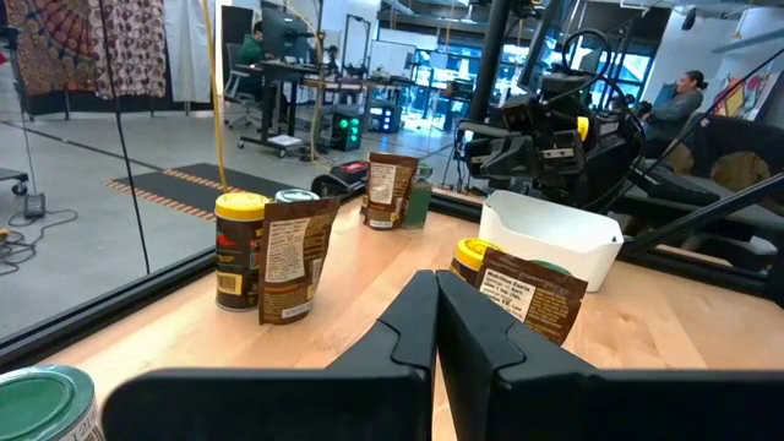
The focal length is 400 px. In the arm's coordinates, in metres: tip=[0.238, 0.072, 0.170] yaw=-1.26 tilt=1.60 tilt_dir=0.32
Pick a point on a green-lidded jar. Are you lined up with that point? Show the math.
Green-lidded jar: pixel (47, 392)
Where the gripper would land if lowered straight down: below the image
Gap right in the image ≈ -0.131 m
Gap up in the image ≈ 0.021 m
Image right, in the arm's axes = (cos(yaw), sin(yaw)) = (cos(-1.26), sin(-1.26)) = (0.306, -0.952)
Image up, in the arm's axes = (-sin(yaw), cos(yaw)) = (0.952, 0.306)
Move = gap right × image right + gap up × image up = -0.131 × (0.306, -0.952) + 0.021 × (0.952, 0.306) = (-0.020, 0.131) m
Target = tip + move = (0.238, 0.072) + (-0.020, 0.131) = (0.218, 0.203) m
Length of the move = √((-0.020)² + 0.131²) = 0.133 m
Lined up (within 0.02 m)? 0.133 ≥ 0.02, so no
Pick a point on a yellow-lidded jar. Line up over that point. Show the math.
Yellow-lidded jar: pixel (469, 252)
Where the gripper would land if lowered straight down: below the image
Gap right in the image ≈ 0.062 m
Gap up in the image ≈ 0.212 m
Image right, in the arm's axes = (cos(yaw), sin(yaw)) = (cos(-1.26), sin(-1.26)) = (0.306, -0.952)
Image up, in the arm's axes = (-sin(yaw), cos(yaw)) = (0.952, 0.306)
Move = gap right × image right + gap up × image up = 0.062 × (0.306, -0.952) + 0.212 × (0.952, 0.306) = (0.221, 0.006) m
Target = tip + move = (0.238, 0.072) + (0.221, 0.006) = (0.459, 0.078) m
Length of the move = √(0.221² + 0.006²) = 0.221 m
Lined up before moving (within 0.02 m)? 0.221 ≥ 0.02, so no
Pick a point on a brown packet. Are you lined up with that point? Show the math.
Brown packet: pixel (298, 221)
Where the gripper would land if lowered straight down: below the image
Gap right in the image ≈ -0.088 m
Gap up in the image ≈ 0.236 m
Image right, in the arm's axes = (cos(yaw), sin(yaw)) = (cos(-1.26), sin(-1.26)) = (0.306, -0.952)
Image up, in the arm's axes = (-sin(yaw), cos(yaw)) = (0.952, 0.306)
Move = gap right × image right + gap up × image up = -0.088 × (0.306, -0.952) + 0.236 × (0.952, 0.306) = (0.198, 0.156) m
Target = tip + move = (0.238, 0.072) + (0.198, 0.156) = (0.436, 0.228) m
Length of the move = √(0.198² + 0.156²) = 0.252 m
Lined up (within 0.02 m)? 0.252 ≥ 0.02, so no
